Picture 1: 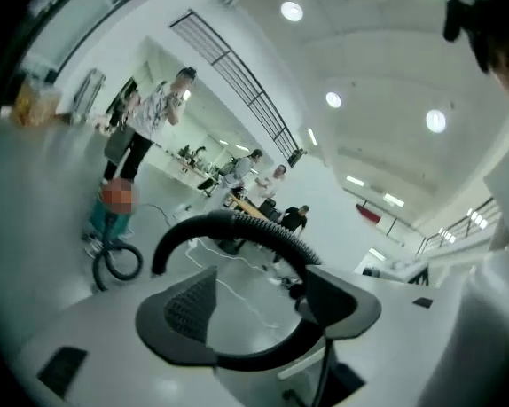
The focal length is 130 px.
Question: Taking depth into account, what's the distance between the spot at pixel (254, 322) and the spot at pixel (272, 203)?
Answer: approximately 2.69 metres

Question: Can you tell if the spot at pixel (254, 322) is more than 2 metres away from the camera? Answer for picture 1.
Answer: no

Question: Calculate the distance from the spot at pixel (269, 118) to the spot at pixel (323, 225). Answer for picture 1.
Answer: approximately 4.00 metres

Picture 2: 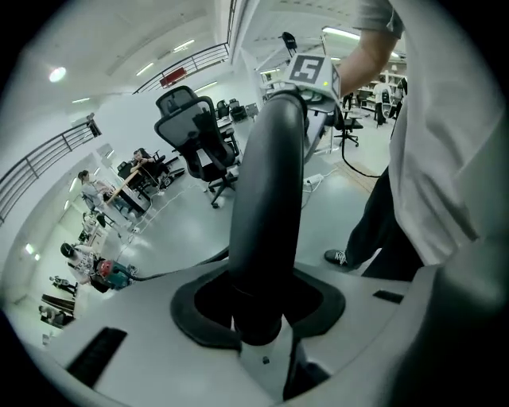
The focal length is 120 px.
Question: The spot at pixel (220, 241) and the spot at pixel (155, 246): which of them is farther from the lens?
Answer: the spot at pixel (155, 246)

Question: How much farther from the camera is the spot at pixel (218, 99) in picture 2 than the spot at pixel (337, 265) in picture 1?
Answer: 1.65 metres

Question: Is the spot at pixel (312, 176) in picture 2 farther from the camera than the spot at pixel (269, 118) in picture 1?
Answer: no

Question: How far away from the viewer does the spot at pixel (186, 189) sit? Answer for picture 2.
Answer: approximately 2.10 metres

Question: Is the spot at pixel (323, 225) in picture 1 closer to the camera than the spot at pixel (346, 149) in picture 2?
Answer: no

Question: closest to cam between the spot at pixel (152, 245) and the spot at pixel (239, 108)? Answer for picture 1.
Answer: the spot at pixel (152, 245)

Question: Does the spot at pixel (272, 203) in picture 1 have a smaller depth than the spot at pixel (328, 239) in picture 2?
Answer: no

